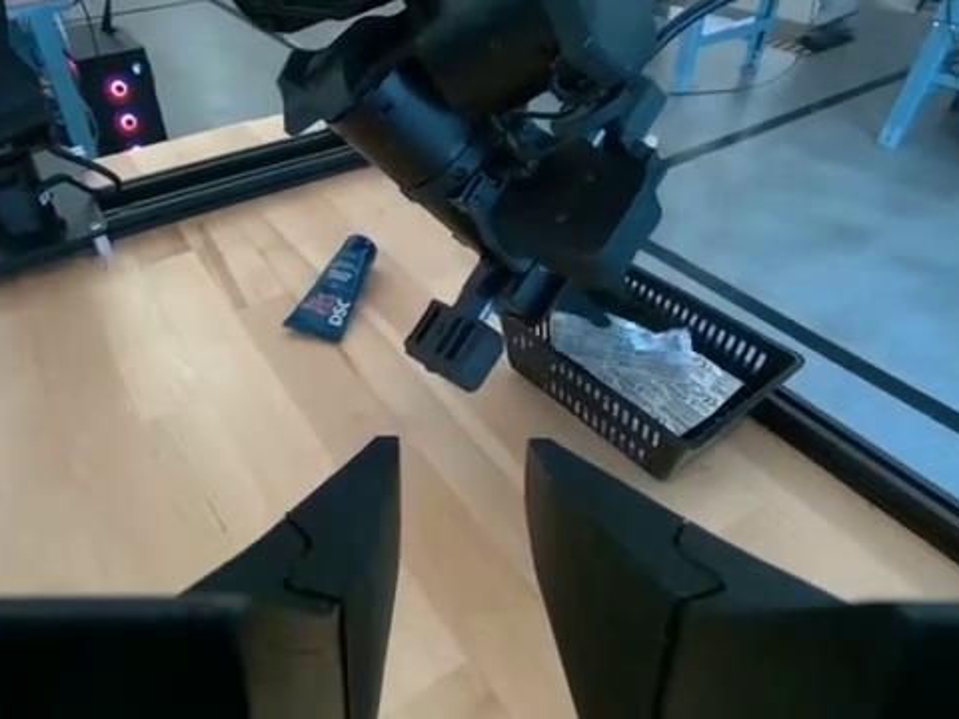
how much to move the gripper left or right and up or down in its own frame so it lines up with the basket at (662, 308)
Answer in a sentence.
The gripper should go 0.160 meters to the right and 0.068 meters down.
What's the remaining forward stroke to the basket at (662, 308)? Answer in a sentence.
The axial distance from the jaws to the basket at (662, 308) is 0.326 meters.
